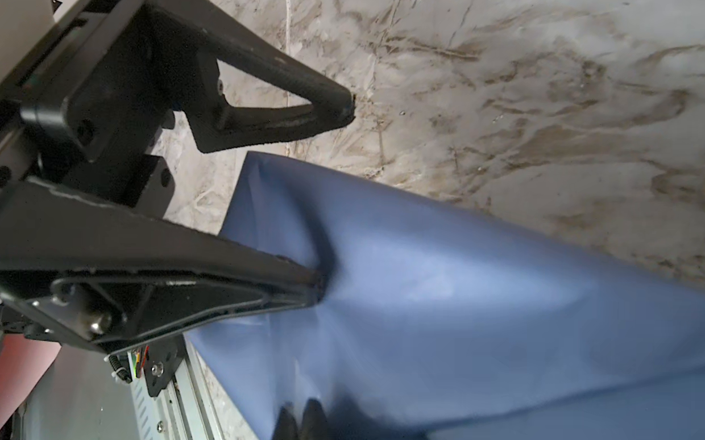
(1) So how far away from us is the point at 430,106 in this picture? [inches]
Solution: 10.0 inches.
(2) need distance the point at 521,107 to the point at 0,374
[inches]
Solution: 34.4 inches.
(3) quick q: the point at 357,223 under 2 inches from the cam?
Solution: Nope.
